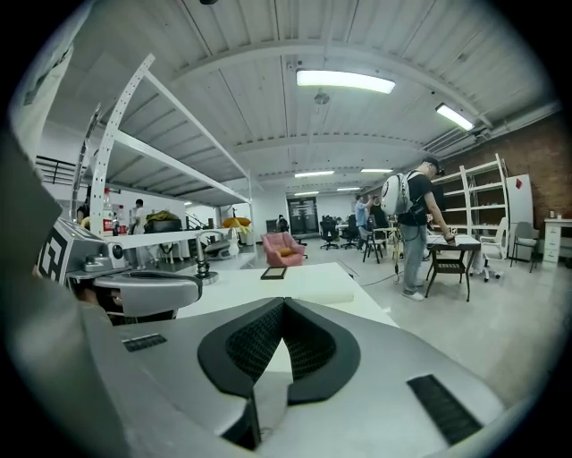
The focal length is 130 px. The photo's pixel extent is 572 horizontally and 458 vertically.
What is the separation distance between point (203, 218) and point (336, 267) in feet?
17.73

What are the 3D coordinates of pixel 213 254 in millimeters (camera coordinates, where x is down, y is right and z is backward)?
(331, -951, -1603)

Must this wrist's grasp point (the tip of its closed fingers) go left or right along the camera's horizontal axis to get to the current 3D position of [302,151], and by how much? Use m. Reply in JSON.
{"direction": "right", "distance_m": 0.413}

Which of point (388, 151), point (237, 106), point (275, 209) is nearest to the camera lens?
point (237, 106)

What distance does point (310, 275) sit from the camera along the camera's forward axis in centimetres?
59.5

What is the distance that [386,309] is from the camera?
1.11 metres

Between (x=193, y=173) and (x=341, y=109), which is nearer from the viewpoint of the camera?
(x=193, y=173)

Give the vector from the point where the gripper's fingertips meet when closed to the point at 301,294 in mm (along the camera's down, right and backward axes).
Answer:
(173, 58, -329)

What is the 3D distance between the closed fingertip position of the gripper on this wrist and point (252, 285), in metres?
0.49

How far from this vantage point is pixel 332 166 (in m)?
4.26

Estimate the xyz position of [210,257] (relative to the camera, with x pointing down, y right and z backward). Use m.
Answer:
(0.367, -0.991, -1.599)

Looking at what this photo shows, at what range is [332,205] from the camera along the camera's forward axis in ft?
16.67

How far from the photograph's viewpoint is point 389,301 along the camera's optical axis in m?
1.21

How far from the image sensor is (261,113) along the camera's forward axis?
178.0 centimetres

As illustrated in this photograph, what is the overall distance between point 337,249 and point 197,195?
13.419ft

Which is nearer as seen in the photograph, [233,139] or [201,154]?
[201,154]

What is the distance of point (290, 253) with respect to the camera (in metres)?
2.40

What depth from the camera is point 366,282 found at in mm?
1784

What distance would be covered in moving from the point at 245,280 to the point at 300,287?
27.2 cm

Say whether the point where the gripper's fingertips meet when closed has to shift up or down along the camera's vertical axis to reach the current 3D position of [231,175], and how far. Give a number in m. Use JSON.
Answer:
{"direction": "up", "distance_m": 0.861}

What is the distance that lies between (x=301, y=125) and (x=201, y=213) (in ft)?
15.07

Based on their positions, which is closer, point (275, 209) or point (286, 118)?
point (286, 118)

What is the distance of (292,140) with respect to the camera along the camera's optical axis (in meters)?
2.52

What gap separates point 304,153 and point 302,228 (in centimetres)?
271.9

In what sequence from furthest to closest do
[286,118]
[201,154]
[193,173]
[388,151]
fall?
[388,151] > [286,118] > [201,154] > [193,173]

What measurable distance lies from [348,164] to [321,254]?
310.7 centimetres

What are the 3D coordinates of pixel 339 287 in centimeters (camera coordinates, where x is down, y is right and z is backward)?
(21.5, 19.2, -45.3)
